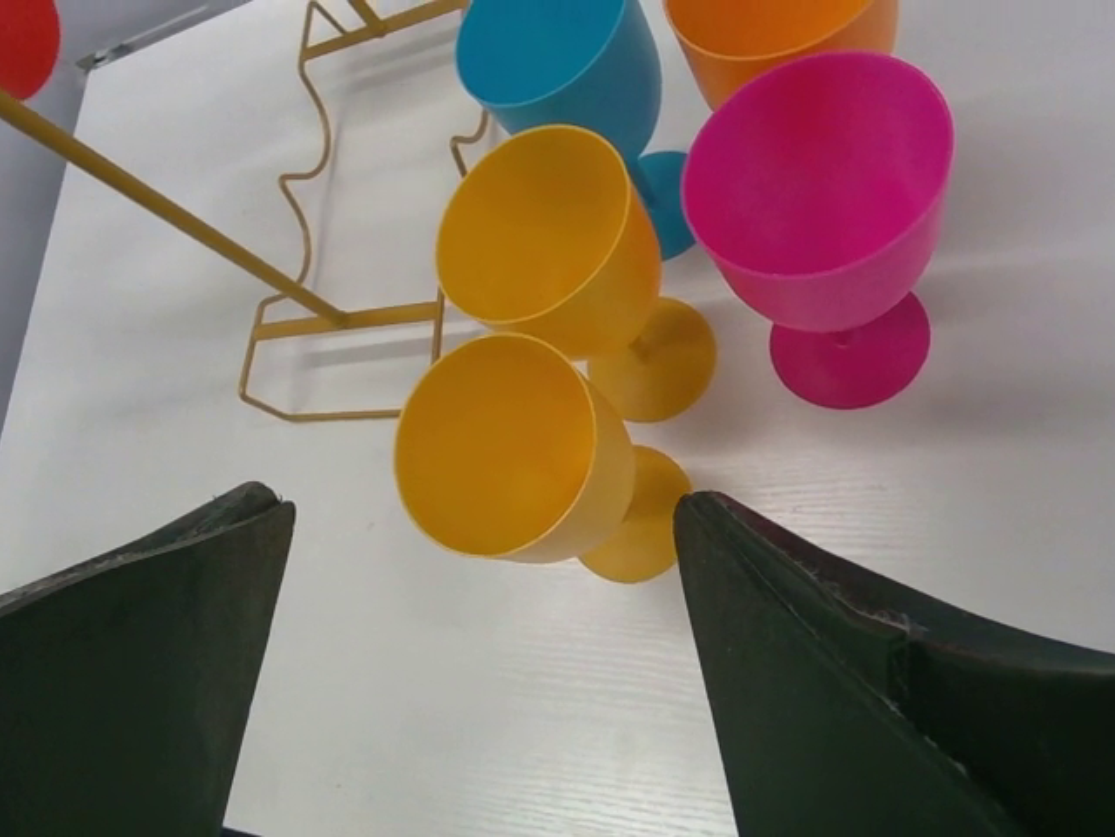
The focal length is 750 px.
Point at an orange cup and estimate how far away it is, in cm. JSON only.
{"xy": [741, 35], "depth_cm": 31.7}
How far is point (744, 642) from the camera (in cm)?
11.1
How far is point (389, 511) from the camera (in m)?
0.486
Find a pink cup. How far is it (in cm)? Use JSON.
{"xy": [823, 149], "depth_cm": 28.6}
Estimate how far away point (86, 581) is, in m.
0.090
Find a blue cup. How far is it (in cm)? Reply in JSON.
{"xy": [556, 56], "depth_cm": 36.0}
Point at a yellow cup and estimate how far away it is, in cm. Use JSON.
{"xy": [532, 487], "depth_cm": 34.1}
